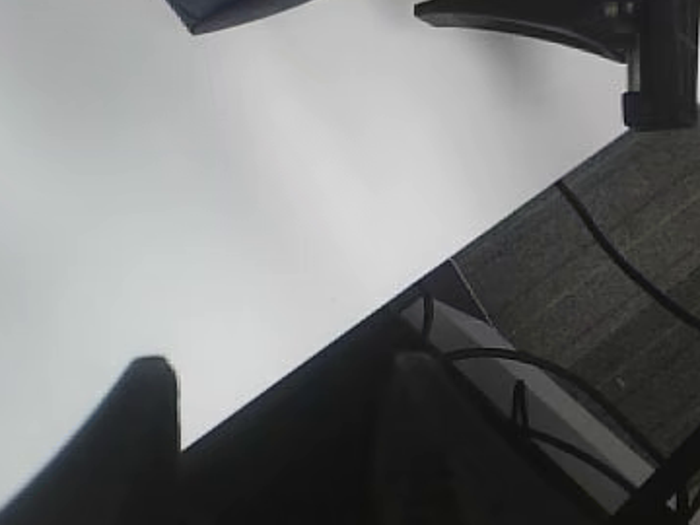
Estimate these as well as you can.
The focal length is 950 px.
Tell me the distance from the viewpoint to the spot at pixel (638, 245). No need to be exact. The distance between the lens and the spot at pixel (638, 245) is 1509 mm.
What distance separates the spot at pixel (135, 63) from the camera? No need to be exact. The spot at pixel (135, 63) lies at roughly 391 mm from the camera.
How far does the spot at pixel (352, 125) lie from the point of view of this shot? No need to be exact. From the lens, the spot at pixel (352, 125) is about 431 mm away.
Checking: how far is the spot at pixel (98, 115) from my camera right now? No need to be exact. The spot at pixel (98, 115) is at a depth of 388 mm.
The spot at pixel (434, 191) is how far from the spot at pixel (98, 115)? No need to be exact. Between the spot at pixel (98, 115) and the spot at pixel (434, 191), the distance is 160 mm.
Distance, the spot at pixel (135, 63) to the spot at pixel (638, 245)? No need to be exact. In the real scene, the spot at pixel (135, 63) and the spot at pixel (638, 245) are separated by 1237 mm, point to point.
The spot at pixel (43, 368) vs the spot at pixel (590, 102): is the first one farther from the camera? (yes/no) No
